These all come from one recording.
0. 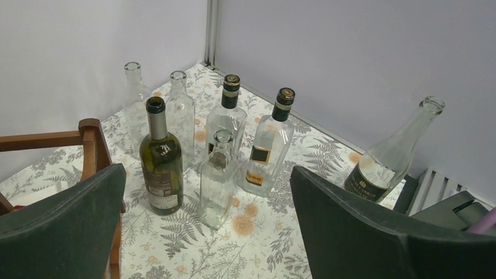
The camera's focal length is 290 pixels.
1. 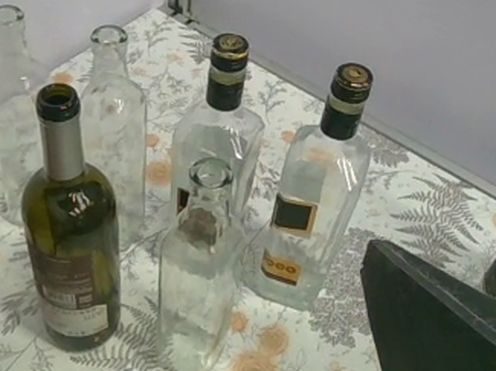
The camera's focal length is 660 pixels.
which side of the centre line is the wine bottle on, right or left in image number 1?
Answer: left
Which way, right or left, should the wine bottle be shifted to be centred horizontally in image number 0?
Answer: right
